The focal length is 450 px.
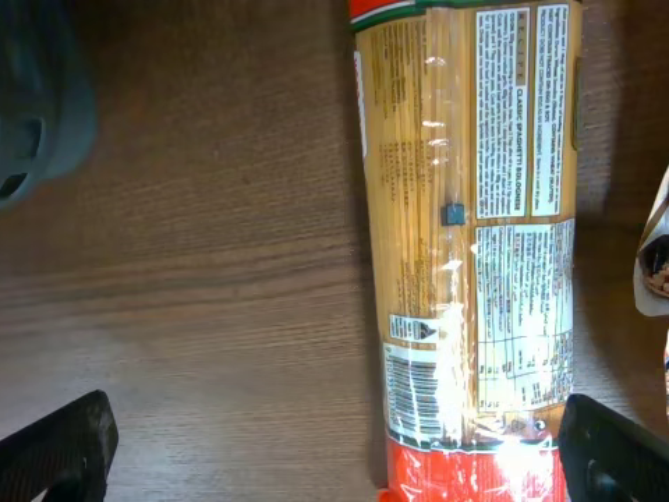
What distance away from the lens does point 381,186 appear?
186 millimetres

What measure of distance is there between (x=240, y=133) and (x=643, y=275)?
19.1 centimetres

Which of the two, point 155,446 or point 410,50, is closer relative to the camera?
point 410,50

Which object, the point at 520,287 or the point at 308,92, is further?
the point at 308,92

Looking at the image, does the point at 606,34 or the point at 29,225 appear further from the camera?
the point at 29,225

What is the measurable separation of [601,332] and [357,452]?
14.0cm

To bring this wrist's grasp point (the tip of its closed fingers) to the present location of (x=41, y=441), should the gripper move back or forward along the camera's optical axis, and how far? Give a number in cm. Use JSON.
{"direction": "back", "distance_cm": 2.2}

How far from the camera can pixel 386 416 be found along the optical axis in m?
0.21

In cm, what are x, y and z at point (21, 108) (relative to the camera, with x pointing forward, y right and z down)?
(18.1, -12.5, -5.7)

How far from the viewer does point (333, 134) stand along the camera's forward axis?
21.3cm

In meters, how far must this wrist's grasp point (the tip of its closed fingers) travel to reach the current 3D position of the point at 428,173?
0.11

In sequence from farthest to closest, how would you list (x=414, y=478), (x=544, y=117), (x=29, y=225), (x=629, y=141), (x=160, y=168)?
(x=29, y=225), (x=160, y=168), (x=414, y=478), (x=629, y=141), (x=544, y=117)

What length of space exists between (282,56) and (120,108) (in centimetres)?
9.1

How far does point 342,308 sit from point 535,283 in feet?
0.31

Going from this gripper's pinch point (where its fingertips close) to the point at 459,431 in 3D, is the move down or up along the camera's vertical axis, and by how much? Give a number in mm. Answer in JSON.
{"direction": "down", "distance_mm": 43}

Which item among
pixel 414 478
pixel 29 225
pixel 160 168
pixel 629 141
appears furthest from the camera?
pixel 29 225

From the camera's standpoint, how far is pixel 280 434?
0.26 metres

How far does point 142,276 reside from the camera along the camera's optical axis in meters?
0.25

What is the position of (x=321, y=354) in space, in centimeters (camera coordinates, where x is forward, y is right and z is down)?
(24.0, -0.7, 5.5)

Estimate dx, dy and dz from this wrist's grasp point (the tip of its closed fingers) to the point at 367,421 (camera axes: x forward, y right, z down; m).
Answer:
(0.149, 0.017, 0.058)

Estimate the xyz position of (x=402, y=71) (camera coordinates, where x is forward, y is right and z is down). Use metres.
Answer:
(0.169, 0.025, -0.067)

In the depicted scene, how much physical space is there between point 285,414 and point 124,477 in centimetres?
12.7

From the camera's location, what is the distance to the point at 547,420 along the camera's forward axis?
0.635 feet

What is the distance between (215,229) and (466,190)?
0.13 metres

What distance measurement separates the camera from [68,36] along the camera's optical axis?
0.725 ft

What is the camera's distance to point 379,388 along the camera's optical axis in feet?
0.78

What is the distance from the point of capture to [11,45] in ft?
0.59
